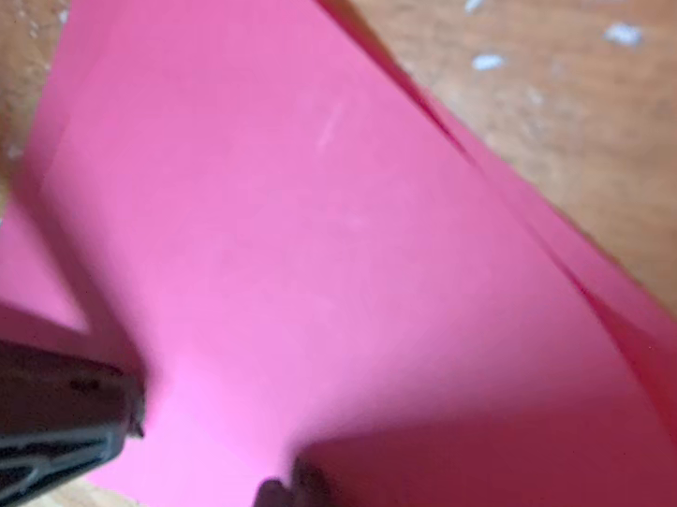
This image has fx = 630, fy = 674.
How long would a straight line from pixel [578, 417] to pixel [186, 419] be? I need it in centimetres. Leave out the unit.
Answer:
6.2
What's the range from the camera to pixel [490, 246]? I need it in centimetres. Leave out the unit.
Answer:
7.1
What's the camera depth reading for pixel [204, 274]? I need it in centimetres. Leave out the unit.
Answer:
9.3
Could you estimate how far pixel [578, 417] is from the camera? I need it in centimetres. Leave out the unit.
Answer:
7.5
